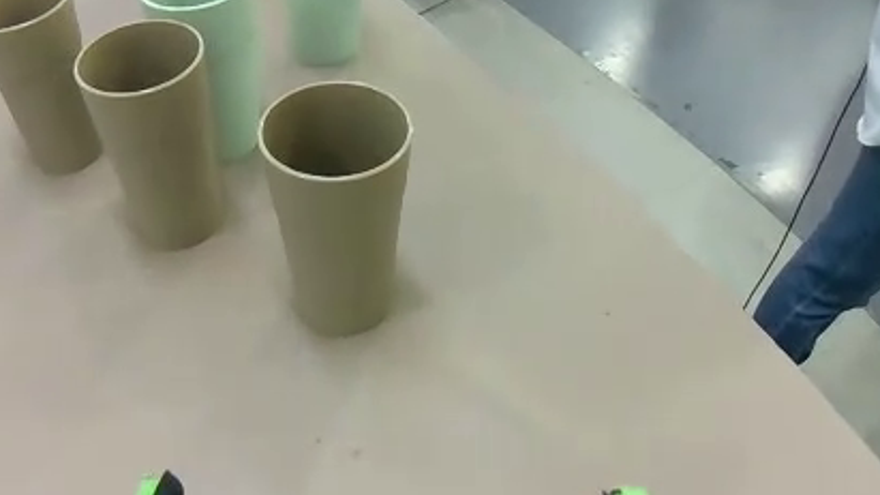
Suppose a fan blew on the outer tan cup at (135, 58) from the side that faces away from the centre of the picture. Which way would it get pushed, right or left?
right
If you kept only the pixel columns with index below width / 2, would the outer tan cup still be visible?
yes
